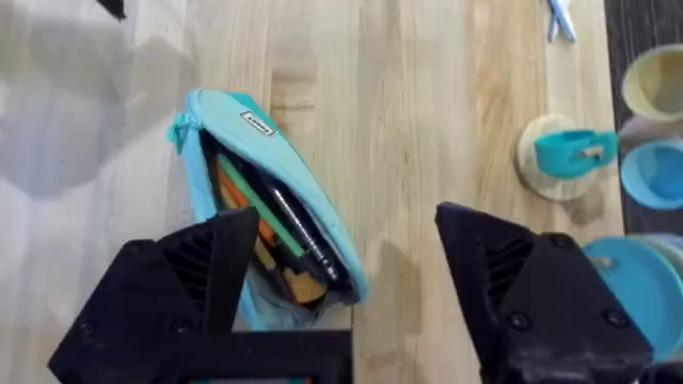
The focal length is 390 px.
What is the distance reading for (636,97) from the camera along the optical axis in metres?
0.31

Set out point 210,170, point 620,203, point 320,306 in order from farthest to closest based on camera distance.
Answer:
point 620,203 > point 320,306 > point 210,170

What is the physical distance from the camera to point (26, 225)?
1.151ft

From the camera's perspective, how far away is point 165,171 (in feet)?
1.24

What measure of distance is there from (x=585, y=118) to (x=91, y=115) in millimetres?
535

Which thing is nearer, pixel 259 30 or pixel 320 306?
pixel 320 306

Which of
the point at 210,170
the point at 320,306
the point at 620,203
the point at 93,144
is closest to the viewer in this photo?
the point at 210,170

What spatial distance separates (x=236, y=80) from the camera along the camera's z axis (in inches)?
15.81

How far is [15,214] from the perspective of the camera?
1.150 ft

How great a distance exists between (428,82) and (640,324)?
305mm

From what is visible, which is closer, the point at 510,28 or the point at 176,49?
the point at 176,49

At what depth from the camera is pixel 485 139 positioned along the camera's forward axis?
0.44 m

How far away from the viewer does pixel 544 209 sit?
17.14 inches

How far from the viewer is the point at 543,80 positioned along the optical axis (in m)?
0.46

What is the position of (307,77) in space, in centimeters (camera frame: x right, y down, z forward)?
(-4.1, -11.6, 41.5)

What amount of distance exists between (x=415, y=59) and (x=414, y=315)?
0.28 meters

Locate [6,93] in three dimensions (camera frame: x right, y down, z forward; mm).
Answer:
(-317, -87, 364)

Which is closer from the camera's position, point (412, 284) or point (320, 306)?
point (320, 306)

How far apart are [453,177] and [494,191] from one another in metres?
0.05

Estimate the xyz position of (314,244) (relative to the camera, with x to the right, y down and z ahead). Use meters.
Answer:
(-0.029, 0.053, 0.351)

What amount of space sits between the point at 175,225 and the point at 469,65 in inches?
14.15

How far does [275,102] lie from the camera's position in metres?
0.41

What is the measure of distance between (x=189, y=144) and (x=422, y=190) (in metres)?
0.24
